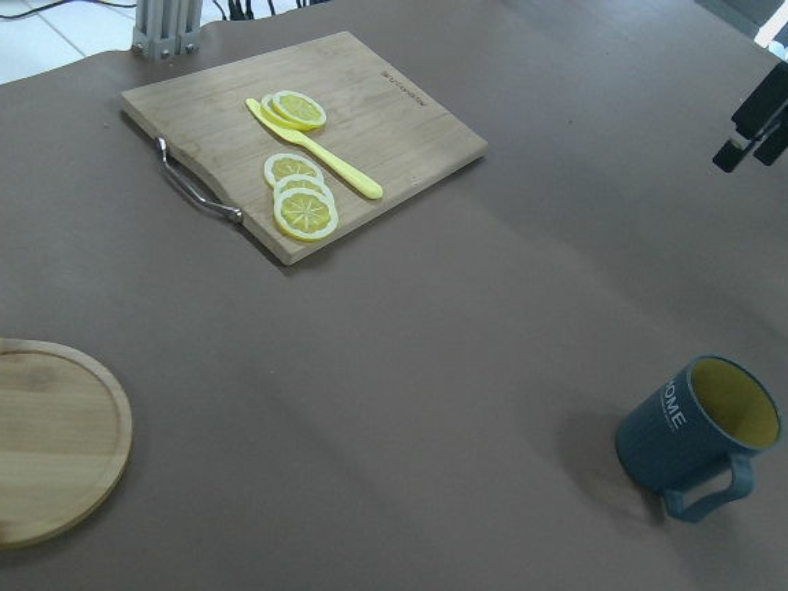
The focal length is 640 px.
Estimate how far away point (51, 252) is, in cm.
48.5
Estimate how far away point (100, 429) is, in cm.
40.8
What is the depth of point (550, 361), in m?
0.57
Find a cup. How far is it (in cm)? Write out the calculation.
Pixel: (707, 432)
Endpoints: (652, 490), (760, 382)
Apparent size = √((760 − 652)² + (490 − 382)²) = 153 px
Real size ≈ 11.9 cm
Distance from the camera = focal length × real size / apparent size = 640 × 11.9 / 153 = 49.8 cm
